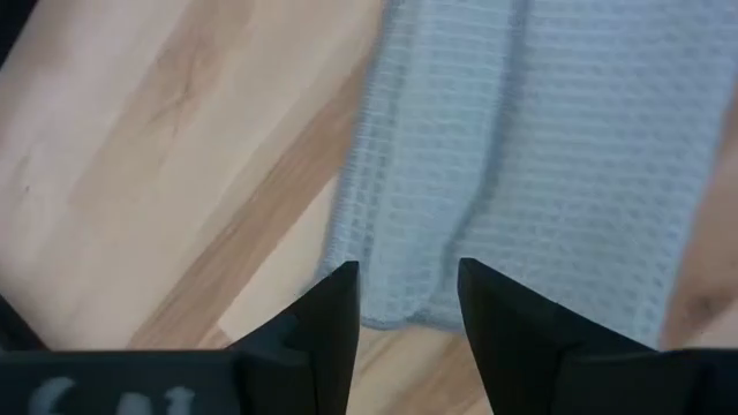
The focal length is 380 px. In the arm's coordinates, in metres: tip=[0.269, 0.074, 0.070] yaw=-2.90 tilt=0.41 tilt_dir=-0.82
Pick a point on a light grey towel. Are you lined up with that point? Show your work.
Light grey towel: at (536, 138)
Where the gripper would land: (425, 250)
Error right in the picture ~ 0.052 m
Error up in the picture ~ 0.053 m
Picture right, in the arm's axes = (cos(yaw), sin(yaw)) = (cos(-2.90), sin(-2.90)) = (-0.971, -0.239)
Picture up, in the arm's axes = (-sin(yaw), cos(yaw)) = (0.239, -0.971)
Move = error right * picture right + error up * picture up = 0.052 * (-0.971, -0.239) + 0.053 * (0.239, -0.971) = (-0.038, -0.064) m
Goal = tip + move = (0.269, 0.074) + (-0.038, -0.064) = (0.231, 0.010) m
Distance to move = sqrt((-0.038)**2 + (-0.064)**2) = 0.074 m
Lined up (within 0.02 m)? 0.074 >= 0.02, so no
